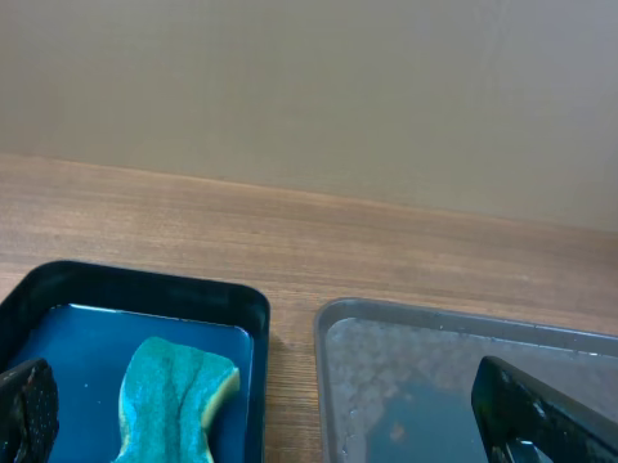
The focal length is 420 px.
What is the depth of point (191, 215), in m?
0.510
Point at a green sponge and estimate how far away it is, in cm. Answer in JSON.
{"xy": [180, 381], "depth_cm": 26.1}
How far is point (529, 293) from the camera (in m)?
0.468
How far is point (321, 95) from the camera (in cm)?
54.5
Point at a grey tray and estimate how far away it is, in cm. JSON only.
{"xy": [401, 353], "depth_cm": 35.7}
